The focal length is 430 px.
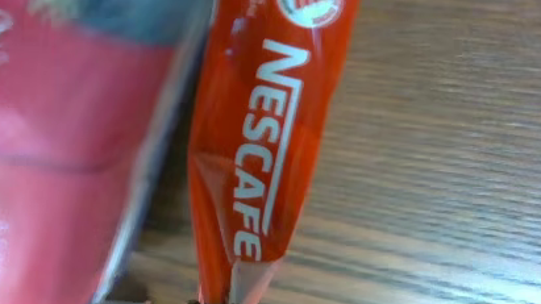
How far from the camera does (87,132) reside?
85mm

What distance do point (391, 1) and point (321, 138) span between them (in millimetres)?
43

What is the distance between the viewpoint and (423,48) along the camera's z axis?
0.128 metres

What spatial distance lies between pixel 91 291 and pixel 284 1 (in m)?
0.092

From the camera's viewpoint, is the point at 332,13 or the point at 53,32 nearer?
the point at 53,32

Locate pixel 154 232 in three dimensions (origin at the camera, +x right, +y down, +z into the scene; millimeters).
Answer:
(-41, 29, 148)

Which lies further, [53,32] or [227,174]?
[227,174]

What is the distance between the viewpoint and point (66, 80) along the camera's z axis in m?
0.081

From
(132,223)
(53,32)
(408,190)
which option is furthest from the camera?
(408,190)

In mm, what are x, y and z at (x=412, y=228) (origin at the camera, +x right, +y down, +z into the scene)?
(43, 24, 137)

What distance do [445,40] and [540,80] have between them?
0.089ft

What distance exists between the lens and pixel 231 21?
11.5 centimetres

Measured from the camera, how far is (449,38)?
0.126 meters

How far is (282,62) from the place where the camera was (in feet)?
0.393

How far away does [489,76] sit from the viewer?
0.127 m

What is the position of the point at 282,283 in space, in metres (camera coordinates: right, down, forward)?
(0.004, 0.045, 0.146)

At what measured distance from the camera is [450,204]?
0.135 m

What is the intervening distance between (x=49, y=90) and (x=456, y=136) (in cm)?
11.0

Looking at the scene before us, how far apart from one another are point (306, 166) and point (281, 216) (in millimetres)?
17

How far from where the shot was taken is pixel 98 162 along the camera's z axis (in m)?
0.089

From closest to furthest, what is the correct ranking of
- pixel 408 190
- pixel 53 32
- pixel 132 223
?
1. pixel 53 32
2. pixel 132 223
3. pixel 408 190

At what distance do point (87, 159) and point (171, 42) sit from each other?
31 mm
